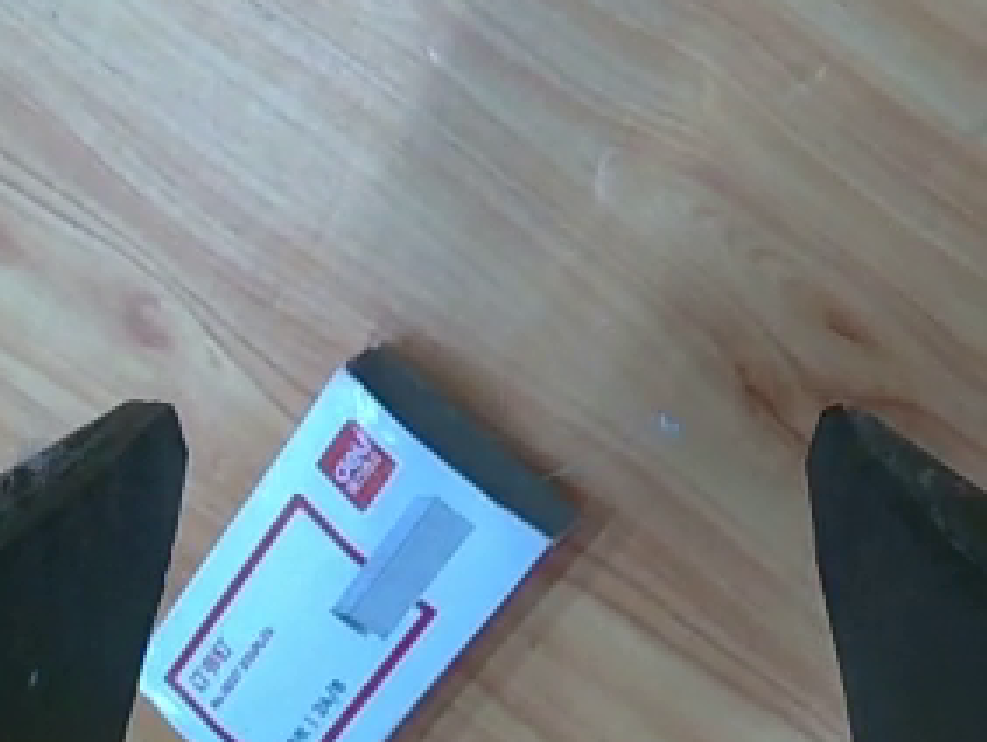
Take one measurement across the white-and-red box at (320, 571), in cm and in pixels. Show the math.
Physical size: about 3.8 cm
Opposite edges: (244, 508), (443, 673)
Size in the image = sqrt((443 - 244)^2 + (673 - 508)^2) = 259 px
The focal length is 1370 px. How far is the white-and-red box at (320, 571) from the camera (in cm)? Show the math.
Distance from the camera = focal length * physical size / size in the image = 1370 * 3.8 / 259 = 20.1 cm
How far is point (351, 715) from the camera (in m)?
0.201
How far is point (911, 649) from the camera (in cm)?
11.1
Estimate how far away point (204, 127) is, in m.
0.202
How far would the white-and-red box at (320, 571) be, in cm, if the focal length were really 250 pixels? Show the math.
Distance from the camera = focal length * physical size / size in the image = 250 * 3.8 / 259 = 3.7 cm
